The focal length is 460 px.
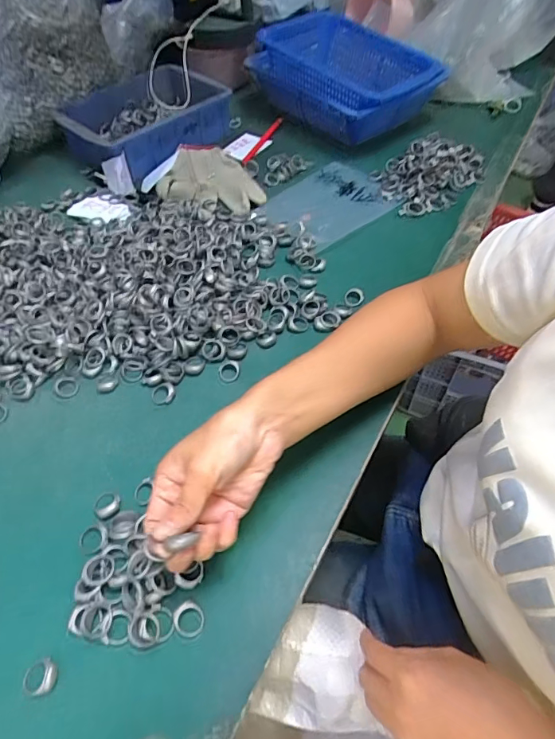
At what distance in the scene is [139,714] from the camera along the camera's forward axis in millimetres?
304

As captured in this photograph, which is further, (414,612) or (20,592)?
(414,612)

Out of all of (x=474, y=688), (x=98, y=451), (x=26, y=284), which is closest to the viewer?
(x=474, y=688)

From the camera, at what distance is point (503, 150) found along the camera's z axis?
2.424 feet

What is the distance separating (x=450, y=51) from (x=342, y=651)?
36.50 inches

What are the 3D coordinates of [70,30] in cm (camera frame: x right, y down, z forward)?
(-33.7, -55.1, 74.3)

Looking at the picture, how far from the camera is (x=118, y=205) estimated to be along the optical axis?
26.42 inches

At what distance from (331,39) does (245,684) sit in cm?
99.6

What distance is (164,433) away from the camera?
0.429 m

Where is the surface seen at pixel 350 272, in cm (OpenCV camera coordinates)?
(9.0, -11.9, 56.2)

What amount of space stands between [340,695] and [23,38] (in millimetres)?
991

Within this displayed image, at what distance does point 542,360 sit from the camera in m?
0.268

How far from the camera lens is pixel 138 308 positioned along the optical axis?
1.601 ft

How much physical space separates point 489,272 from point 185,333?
300mm

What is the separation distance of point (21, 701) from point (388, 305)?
0.403 m

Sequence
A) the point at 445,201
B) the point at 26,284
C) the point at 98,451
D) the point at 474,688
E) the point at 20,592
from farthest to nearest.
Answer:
the point at 445,201
the point at 26,284
the point at 98,451
the point at 20,592
the point at 474,688

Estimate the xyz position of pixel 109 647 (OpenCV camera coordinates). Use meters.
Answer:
(-0.119, 0.196, 0.325)

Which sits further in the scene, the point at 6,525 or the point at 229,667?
the point at 6,525

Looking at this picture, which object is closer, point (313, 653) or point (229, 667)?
point (229, 667)

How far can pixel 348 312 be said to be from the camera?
51.7 centimetres

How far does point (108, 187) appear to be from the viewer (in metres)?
0.690

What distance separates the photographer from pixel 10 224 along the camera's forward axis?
0.622 m

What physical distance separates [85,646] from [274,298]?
36.9cm
